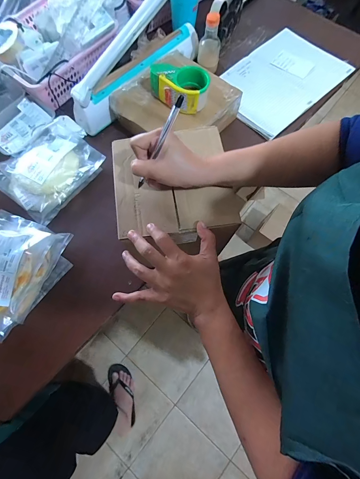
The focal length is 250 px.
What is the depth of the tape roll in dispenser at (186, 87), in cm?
56.9
